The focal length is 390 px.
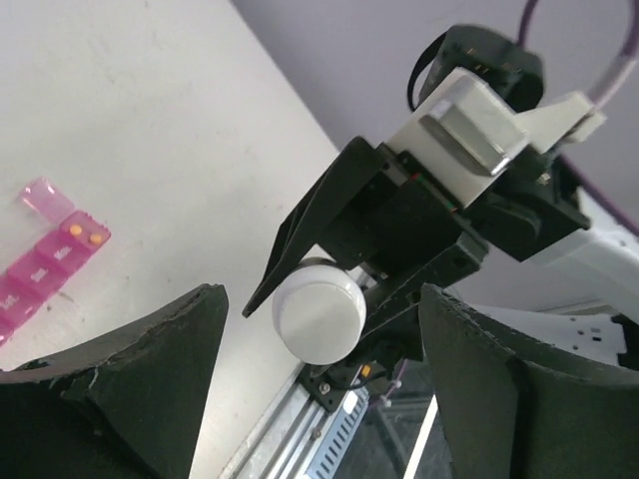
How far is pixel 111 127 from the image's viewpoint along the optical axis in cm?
44.2

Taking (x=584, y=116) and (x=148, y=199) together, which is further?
(x=148, y=199)

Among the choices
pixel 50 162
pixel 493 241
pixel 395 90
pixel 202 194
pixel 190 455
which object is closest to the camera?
pixel 190 455

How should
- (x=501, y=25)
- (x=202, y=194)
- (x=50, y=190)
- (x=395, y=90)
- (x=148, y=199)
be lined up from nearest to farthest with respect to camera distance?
(x=50, y=190) → (x=148, y=199) → (x=202, y=194) → (x=501, y=25) → (x=395, y=90)

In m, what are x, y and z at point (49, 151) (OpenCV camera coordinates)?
(-0.273, -0.093, 0.391)

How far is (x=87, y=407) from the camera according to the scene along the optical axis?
2.49 inches

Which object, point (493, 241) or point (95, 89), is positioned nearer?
point (493, 241)

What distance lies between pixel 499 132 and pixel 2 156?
0.425 metres

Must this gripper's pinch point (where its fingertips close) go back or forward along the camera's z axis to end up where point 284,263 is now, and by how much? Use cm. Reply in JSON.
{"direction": "forward", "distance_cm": 8.0}

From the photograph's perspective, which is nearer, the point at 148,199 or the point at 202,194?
the point at 148,199

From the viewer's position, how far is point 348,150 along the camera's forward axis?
0.683ft

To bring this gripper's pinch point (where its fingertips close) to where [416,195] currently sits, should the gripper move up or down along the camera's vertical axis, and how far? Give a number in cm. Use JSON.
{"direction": "up", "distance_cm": 4.5}

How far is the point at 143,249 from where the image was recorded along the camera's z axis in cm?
42.1

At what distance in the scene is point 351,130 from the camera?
2.373ft

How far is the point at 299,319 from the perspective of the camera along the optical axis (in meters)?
0.185

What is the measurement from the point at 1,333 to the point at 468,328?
0.360 m

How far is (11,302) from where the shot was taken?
1.032 ft

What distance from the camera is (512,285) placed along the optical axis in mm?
737

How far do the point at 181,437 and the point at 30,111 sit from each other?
0.428m

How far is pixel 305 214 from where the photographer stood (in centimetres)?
22.6

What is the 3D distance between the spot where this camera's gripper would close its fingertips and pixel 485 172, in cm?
9.7

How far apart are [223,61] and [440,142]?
49.7 centimetres

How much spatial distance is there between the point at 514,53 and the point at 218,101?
426 millimetres

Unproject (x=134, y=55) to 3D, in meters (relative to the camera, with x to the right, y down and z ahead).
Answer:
(-0.236, -0.239, 0.493)

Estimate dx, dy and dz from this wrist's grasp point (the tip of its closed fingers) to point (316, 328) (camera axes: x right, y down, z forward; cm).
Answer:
(-0.2, 2.2, 3.6)

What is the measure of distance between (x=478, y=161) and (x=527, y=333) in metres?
0.305

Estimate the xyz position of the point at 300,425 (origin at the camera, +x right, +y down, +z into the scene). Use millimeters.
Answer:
(-24, 224, 478)
